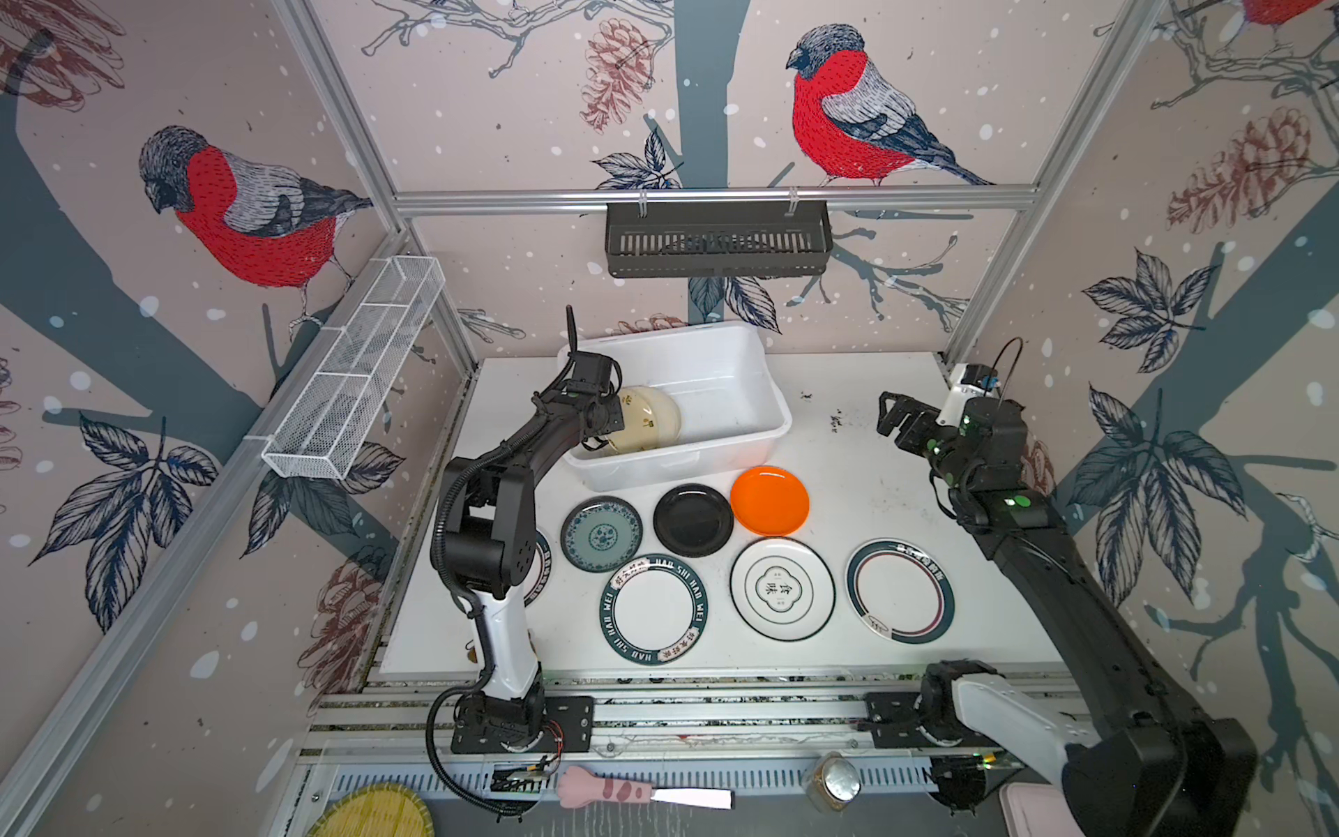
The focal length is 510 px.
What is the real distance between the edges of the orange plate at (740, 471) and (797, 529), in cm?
15.5
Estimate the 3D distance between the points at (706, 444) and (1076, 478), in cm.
64.1
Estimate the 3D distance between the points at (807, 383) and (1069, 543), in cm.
73.7
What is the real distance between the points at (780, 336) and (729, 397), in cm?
21.8
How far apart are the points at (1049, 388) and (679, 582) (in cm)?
76.7
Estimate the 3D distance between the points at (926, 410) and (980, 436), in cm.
11.1
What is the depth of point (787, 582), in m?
0.884
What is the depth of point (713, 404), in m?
1.161
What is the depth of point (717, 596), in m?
0.869
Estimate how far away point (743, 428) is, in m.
1.112
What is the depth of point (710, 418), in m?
1.127
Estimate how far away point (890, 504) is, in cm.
98.5
